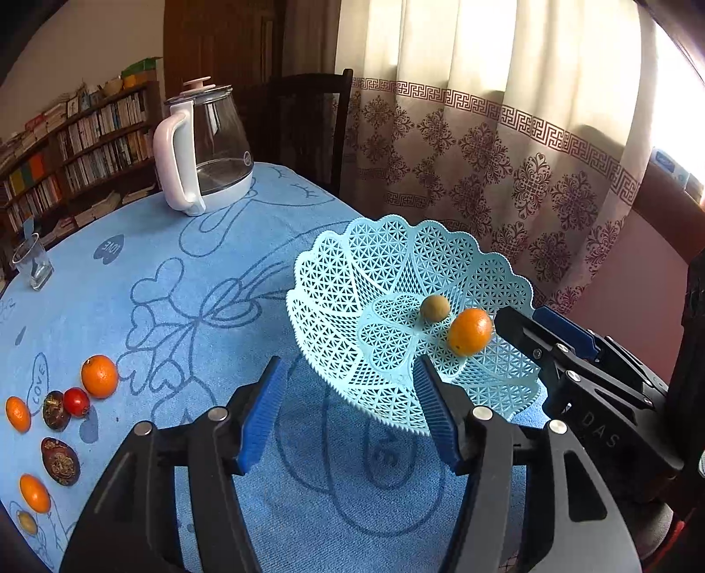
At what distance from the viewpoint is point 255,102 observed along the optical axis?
1.469 metres

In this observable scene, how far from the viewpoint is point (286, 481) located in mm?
142

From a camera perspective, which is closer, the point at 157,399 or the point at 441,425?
the point at 441,425

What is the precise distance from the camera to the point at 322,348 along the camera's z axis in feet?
0.612

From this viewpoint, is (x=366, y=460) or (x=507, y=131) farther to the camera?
(x=507, y=131)

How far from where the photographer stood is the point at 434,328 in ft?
0.782

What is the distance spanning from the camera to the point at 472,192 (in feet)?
2.319

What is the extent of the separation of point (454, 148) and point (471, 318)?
61.2cm

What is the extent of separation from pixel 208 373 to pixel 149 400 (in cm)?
6.2

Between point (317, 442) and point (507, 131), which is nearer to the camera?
point (317, 442)

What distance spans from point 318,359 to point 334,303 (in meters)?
0.075

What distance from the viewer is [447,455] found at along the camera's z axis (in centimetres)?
6.6

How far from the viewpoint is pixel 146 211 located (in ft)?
1.173

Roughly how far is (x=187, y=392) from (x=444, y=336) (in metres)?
0.225

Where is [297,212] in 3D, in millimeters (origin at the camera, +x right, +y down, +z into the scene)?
(-71, -106, 355)

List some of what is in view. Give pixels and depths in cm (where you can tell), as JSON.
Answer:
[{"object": "pale blue lattice basket", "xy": [335, 309], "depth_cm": 22.9}, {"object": "tumbler", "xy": [33, 265]}, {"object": "glass kettle", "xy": [207, 150]}, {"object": "tan round fruit", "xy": [435, 307], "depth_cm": 22.6}]

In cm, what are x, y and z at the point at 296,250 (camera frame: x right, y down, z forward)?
(-6.0, -4.6, 30.0)

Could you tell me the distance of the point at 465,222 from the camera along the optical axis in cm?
78.2
